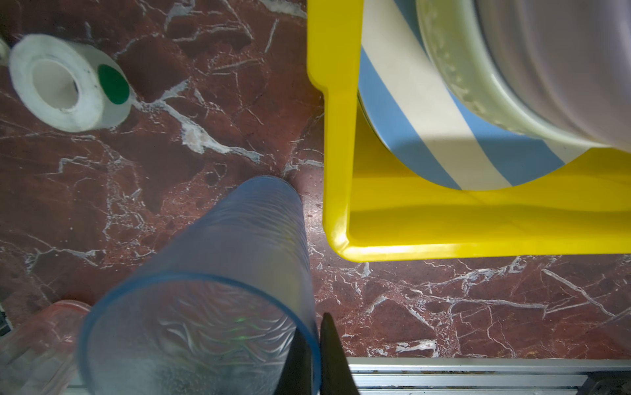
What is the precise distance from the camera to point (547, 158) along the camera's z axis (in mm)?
157

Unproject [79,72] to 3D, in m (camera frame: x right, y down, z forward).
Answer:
(-0.151, -0.074, 0.142)

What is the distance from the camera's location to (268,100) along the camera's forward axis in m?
0.18

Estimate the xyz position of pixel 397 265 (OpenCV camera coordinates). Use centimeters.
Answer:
(8.8, 6.9, 23.9)

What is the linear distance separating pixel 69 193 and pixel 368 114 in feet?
0.86

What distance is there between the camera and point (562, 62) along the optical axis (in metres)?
0.07

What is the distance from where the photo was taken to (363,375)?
11.81 inches

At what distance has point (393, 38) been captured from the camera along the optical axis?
0.429 feet

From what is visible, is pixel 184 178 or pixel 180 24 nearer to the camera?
pixel 180 24

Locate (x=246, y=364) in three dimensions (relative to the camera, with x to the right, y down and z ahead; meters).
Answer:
(-0.034, 0.077, 0.109)

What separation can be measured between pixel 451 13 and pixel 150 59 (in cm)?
19.4

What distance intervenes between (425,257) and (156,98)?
216mm

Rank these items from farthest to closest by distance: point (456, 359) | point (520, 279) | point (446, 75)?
point (456, 359)
point (520, 279)
point (446, 75)

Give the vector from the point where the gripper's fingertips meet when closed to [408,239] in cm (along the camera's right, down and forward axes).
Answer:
(4.8, -3.1, 1.9)

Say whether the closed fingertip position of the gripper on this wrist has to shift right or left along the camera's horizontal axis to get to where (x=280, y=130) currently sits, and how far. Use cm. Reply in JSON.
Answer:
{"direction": "left", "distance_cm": 2.9}

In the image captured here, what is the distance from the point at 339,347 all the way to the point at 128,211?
0.23 meters

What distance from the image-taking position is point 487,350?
0.29 m

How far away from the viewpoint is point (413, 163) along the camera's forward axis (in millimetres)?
154

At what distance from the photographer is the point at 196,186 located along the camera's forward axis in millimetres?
199

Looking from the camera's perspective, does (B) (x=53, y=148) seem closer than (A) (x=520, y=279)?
Yes

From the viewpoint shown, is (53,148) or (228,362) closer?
(228,362)

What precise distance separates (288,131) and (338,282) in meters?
0.16

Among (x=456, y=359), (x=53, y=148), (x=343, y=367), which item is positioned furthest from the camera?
(x=456, y=359)

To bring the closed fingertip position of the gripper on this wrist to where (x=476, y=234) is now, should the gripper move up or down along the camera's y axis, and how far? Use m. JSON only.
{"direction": "up", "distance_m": 0.032}

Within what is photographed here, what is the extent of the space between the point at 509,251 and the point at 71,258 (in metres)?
0.36

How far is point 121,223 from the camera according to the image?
208mm

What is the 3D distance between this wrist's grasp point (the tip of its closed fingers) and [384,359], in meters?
0.27
